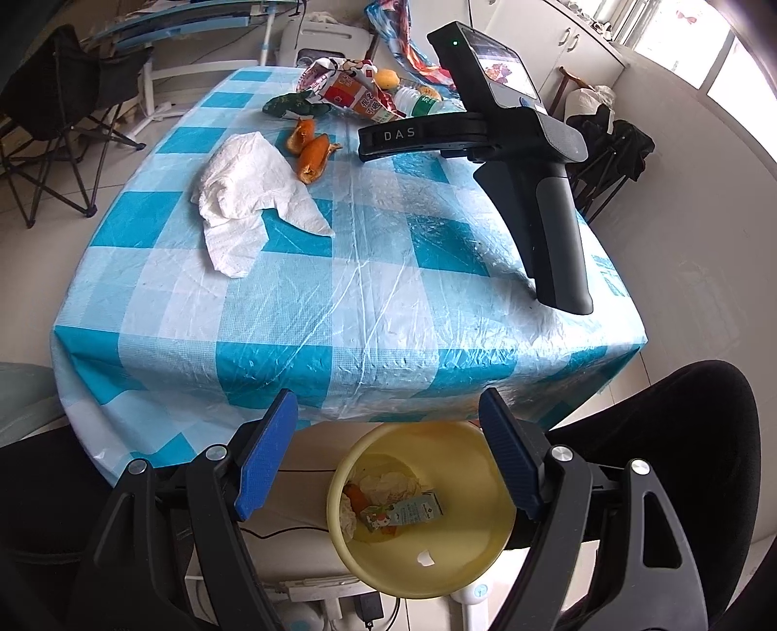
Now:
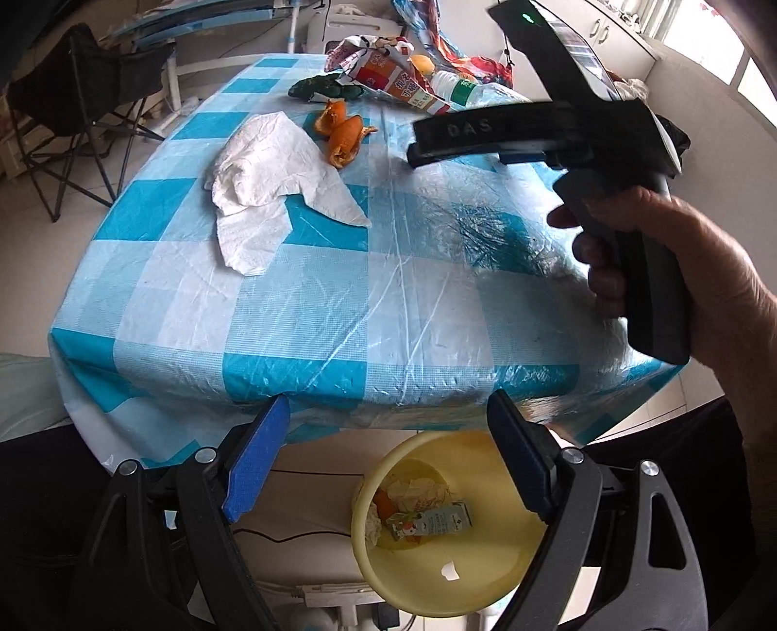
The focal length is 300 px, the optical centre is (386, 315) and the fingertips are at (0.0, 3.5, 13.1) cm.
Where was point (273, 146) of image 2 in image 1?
[251, 165]
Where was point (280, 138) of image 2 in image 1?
[257, 157]
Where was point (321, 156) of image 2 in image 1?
[292, 174]
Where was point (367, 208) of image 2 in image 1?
[331, 220]
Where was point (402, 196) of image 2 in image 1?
[362, 208]
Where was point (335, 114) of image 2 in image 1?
[305, 133]
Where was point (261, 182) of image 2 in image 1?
[241, 198]
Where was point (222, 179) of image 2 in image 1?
[207, 194]
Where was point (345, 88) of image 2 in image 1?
[314, 106]
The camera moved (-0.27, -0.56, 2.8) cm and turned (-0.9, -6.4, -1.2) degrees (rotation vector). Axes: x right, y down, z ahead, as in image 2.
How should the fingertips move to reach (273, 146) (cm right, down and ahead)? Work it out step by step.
In image 1: (251, 165)
Lens distortion: too large to triangulate
Depth: about 14.6 cm
Right of the camera: about -6.6 cm
Down from the camera: about -9.8 cm
From the fingertips = (right, down, depth) - fingertips = (-6.6, -9.8, 14.6) - (0.0, 3.5, 13.1) = (-6.6, -13.3, 1.5) cm
Between the fingers? no
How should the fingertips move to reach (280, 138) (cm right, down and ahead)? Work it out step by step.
In image 1: (257, 157)
Lens distortion: too large to triangulate
Depth: about 14.9 cm
Right of the camera: about -6.4 cm
Down from the camera: about -10.6 cm
From the fingertips = (right, down, depth) - fingertips = (-6.4, -10.6, 14.9) - (0.0, 3.5, 13.1) = (-6.4, -14.1, 1.8) cm
Between the fingers? no
